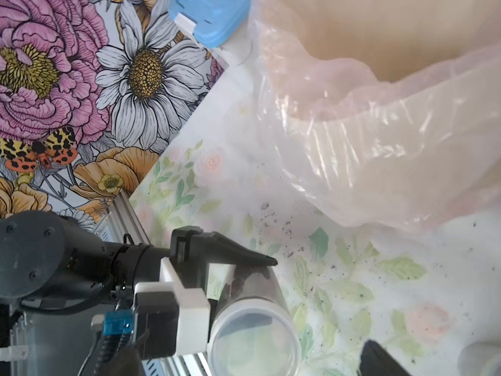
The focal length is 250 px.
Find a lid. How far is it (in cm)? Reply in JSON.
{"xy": [253, 348], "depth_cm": 15.6}
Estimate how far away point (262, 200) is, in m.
0.48
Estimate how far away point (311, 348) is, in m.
0.36
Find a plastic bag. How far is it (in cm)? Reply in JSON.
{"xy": [438, 90], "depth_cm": 13.0}
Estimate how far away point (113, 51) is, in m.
0.54
